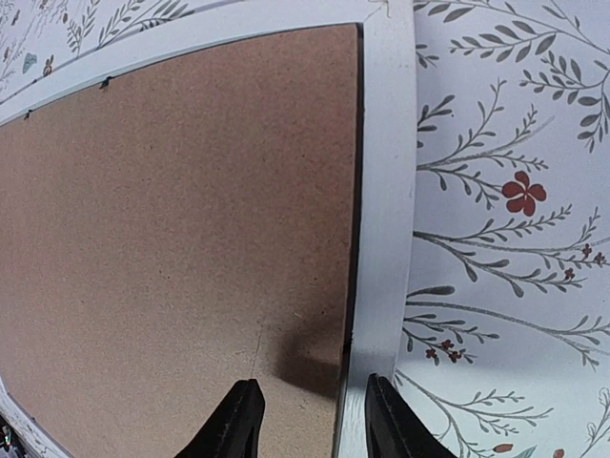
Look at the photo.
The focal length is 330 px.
Measure how much further back the surface at 46,59 is relative to the surface at 515,429. Use cm.
6.4 centimetres.
What's the range from the camera to the board near 181,239 in cm?
12.0 centimetres.
How far into the scene is the surface at 340,41, counting from the camera in cm?
9.5 centimetres.
The board near 181,239 to the surface at 391,237, how far in cm?
7.8 centimetres.
